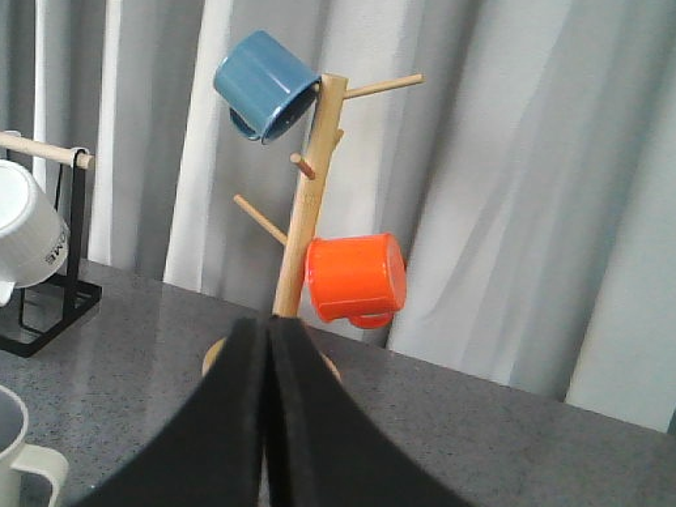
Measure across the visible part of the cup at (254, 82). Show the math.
True size ≈ 8.0 cm
Opposite edges: (225, 57), (297, 119)
Size in pixels = √((297 − 225)² + (119 − 57)²) = 95 px
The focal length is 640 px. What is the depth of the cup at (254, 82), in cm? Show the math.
Distance = focal length × true size ÷ size in pixels = 640 × 8.0 ÷ 95 = 53.9 cm
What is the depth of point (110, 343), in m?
0.625
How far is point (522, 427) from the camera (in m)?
0.608
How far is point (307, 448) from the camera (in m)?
0.071
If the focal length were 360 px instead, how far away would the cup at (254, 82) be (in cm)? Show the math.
Distance = focal length × true size ÷ size in pixels = 360 × 8.0 ÷ 95 = 30.3 cm
